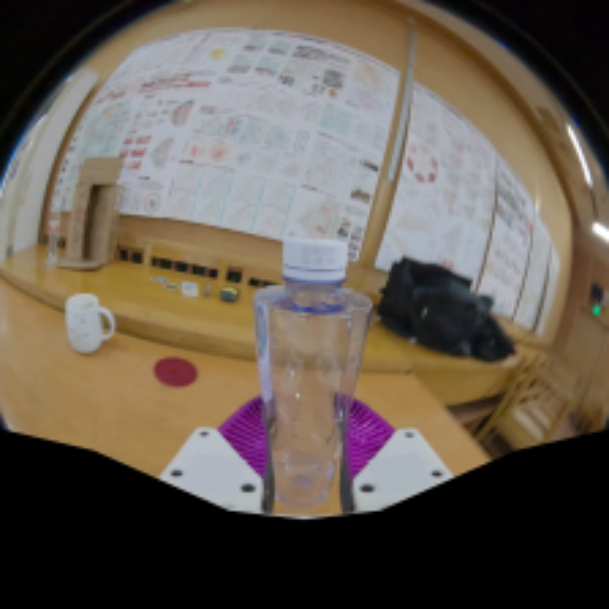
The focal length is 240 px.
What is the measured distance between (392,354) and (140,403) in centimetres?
63.3

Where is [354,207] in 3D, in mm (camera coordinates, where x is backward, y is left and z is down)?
(-933, -211, -403)

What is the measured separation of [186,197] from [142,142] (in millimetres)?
375

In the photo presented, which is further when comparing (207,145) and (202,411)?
(207,145)

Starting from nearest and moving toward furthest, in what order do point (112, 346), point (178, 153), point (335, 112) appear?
point (112, 346) < point (178, 153) < point (335, 112)

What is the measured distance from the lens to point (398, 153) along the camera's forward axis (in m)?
0.880

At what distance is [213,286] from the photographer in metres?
0.776

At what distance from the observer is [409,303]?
747mm

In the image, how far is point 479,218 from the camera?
3.657 ft

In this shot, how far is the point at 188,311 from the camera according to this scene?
54.1 centimetres

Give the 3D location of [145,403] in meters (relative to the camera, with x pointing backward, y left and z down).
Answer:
(-0.287, 0.252, 0.158)

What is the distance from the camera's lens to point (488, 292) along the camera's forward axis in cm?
131.5

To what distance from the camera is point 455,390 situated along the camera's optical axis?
78.0 centimetres

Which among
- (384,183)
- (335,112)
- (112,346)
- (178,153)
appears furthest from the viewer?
(384,183)

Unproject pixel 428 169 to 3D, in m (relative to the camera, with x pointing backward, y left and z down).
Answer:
(-0.938, -0.622, -0.674)

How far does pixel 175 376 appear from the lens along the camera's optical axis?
1.237ft

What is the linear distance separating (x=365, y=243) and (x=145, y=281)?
34.65 inches

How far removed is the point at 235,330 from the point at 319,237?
57.2 centimetres

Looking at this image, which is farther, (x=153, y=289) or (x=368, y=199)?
(x=368, y=199)

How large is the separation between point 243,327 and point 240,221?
1.603 feet

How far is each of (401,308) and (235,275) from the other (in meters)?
0.642

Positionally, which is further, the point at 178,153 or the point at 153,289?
the point at 178,153

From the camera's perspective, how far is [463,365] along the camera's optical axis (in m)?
0.734
